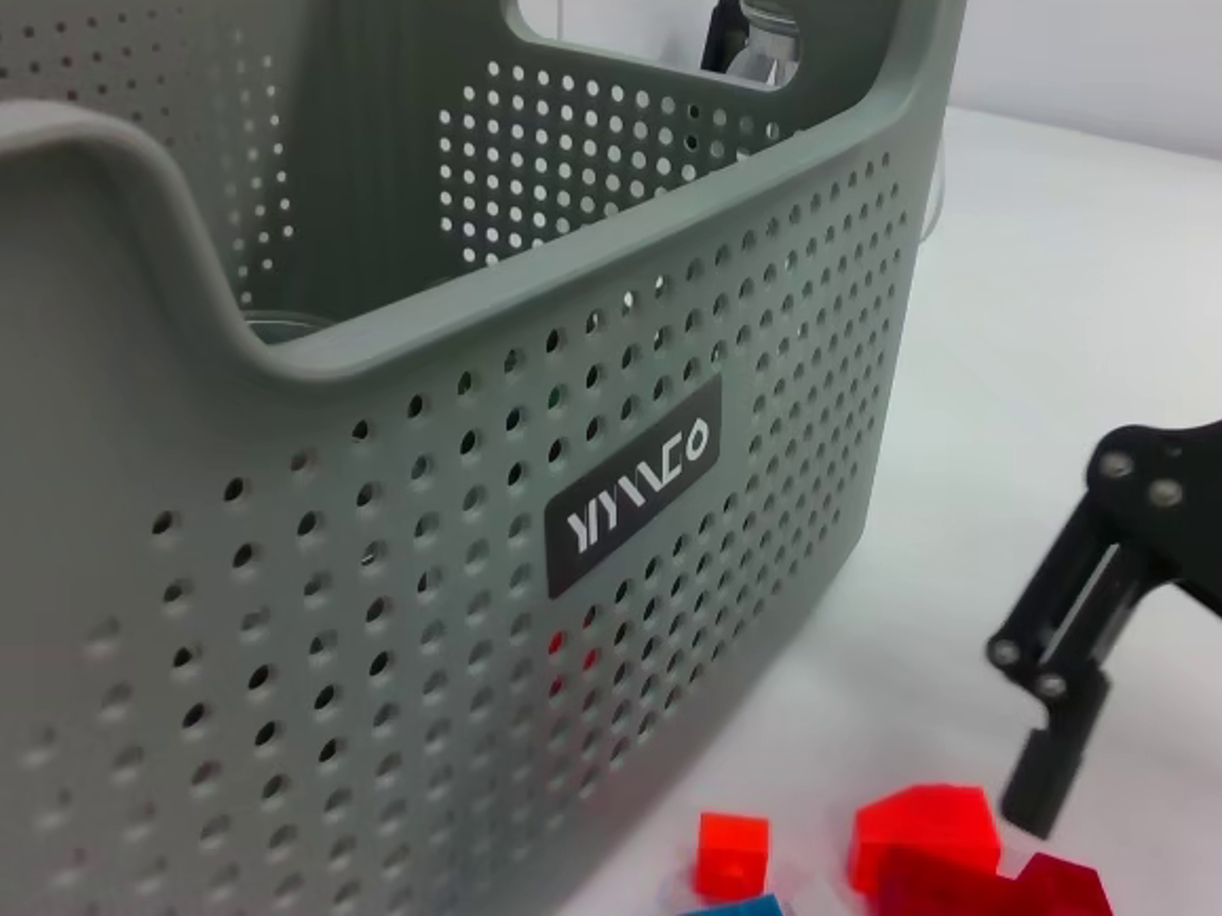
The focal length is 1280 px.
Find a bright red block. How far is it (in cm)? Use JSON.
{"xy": [733, 843], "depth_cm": 28.1}
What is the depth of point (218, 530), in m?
0.161
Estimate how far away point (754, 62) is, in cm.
62.3
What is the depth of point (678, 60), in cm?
68.6
